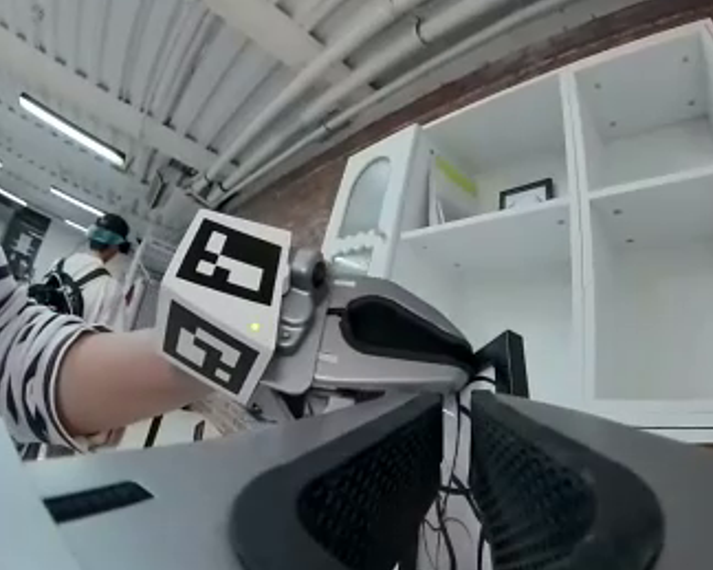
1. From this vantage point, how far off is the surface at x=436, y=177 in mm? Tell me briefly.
Measured from the camera, the surface at x=436, y=177 is 784 mm away.
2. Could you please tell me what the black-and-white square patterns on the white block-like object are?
Fiducial markers
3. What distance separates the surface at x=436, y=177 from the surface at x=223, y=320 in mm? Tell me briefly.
A string stretched from the surface at x=436, y=177 to the surface at x=223, y=320 would measure 728 mm.
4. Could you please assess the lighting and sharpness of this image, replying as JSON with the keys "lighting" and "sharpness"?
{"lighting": "bright indoor lighting", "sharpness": "slightly soft"}
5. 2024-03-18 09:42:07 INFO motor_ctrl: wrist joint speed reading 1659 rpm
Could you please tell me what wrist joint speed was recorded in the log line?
1659 rpm
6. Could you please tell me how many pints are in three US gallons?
There are 24 US pints in three US gallons.
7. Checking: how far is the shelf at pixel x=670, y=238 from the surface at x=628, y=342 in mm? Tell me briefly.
The distance from the shelf at pixel x=670, y=238 to the surface at x=628, y=342 is 212 mm.
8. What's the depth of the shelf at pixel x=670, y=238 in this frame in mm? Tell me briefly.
Relative to the camera, the shelf at pixel x=670, y=238 sits at a depth of 425 mm.
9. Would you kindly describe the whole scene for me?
This is an indoor space seen from a tilted, wide-angle view, with a gripper's dark jaws at the bottom. A person's arm in a patterned sleeve reaches in from the left near another grey device, and someone wearing a backpack stands in the background. Tall white furniture stands on the right against a brick wall, beneath a ceiling with exposed pipes.
